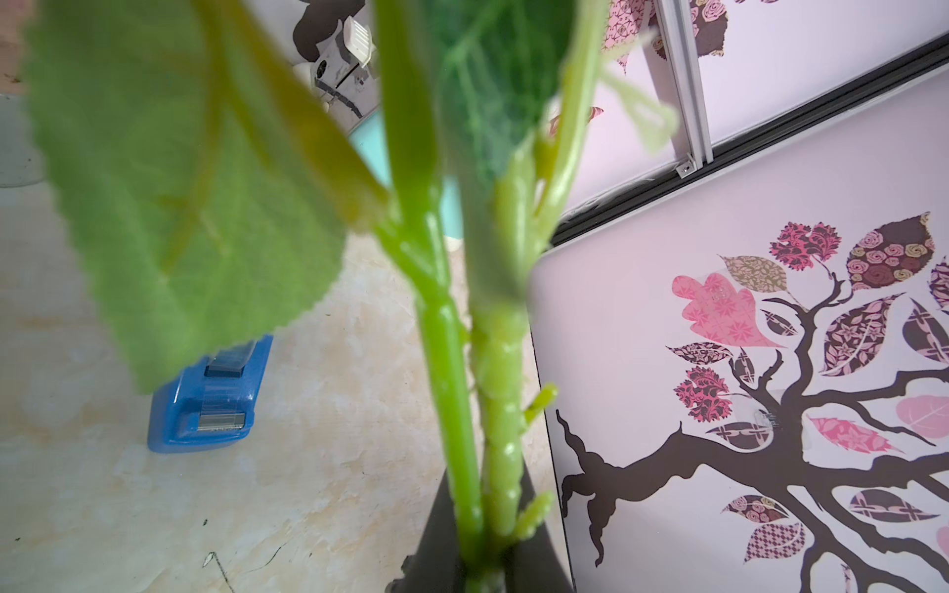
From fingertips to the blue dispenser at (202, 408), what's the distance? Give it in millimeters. 217 mm away.
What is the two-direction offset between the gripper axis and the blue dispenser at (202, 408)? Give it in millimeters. Go 179 mm left and 77 mm down.
